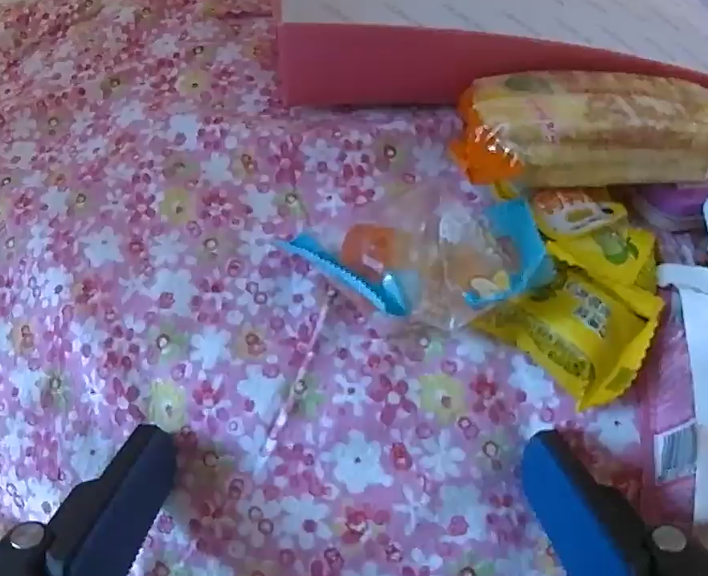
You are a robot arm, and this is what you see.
Q: Can you see whether the spot at pixel (x=595, y=509) or the spot at pixel (x=163, y=331) is farther from the camera?
A: Comparing the spot at pixel (x=163, y=331) and the spot at pixel (x=595, y=509), the more distant object is the spot at pixel (x=163, y=331).
Q: Distance from camera to the spot at pixel (x=42, y=141) minus distance to the spot at pixel (x=597, y=327): what is it? No need to be exact.
A: Along the optical axis, the spot at pixel (x=42, y=141) is offset behind the spot at pixel (x=597, y=327) by 46 mm.
Q: Which has the lower depth value, the spot at pixel (x=319, y=508) or the spot at pixel (x=508, y=102)?
A: Of the spot at pixel (x=319, y=508) and the spot at pixel (x=508, y=102), the shallower in depth is the spot at pixel (x=319, y=508).
